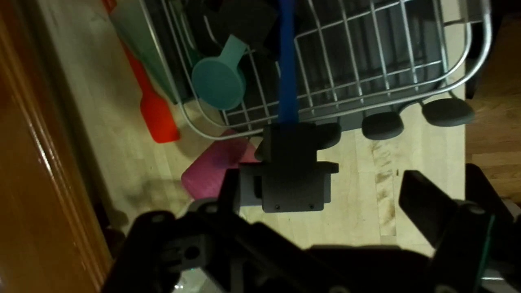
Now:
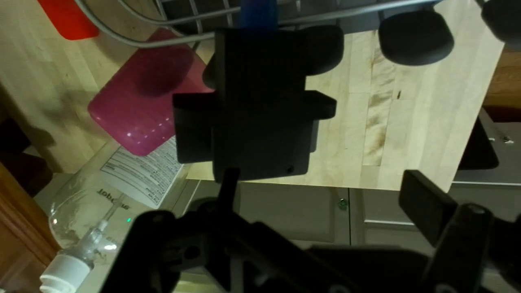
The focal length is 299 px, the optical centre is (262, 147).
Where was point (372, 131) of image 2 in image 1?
[382, 203]
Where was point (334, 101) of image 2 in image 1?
[337, 163]
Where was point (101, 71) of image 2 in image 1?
[176, 164]
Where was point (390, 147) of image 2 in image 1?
[400, 217]
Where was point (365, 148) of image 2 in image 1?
[380, 219]
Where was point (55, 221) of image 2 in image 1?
hidden
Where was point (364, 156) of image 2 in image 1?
[380, 226]
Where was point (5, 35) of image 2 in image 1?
[116, 142]
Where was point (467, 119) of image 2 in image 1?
[456, 189]
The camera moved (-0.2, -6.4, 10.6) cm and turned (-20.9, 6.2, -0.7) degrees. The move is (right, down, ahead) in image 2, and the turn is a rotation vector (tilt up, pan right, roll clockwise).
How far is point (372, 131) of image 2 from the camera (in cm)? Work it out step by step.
Match in image 1: (382, 203)
Lens distortion: small
With the camera's turn undone = (382, 203) rotated by (20.9, -6.2, 0.7) degrees = (345, 94)
Disparity in y = 94 - 131 = -37 px
Pixels from centre = 94 - 147 = -53 px
Depth = (focal length · move down - pixels from centre · move ahead) / disparity = (299 · (-6.4) - (-53) · 10.6) / (-37) = (-1913.6 - (-561.8)) / (-37) = -1351.8 / (-37) = 36.5 cm
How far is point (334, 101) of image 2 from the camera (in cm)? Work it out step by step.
Match in image 1: (337, 163)
Lens distortion: small
With the camera's turn undone = (337, 163) rotated by (20.9, -6.2, 0.7) degrees = (306, 52)
Disparity in y = 52 - 101 = -49 px
Pixels from centre = 52 - 147 = -95 px
Depth = (focal length · move down - pixels from centre · move ahead) / disparity = (299 · (-6.4) - (-95) · 10.6) / (-49) = (-1913.6 - (-1007)) / (-49) = -906.6 / (-49) = 18.5 cm
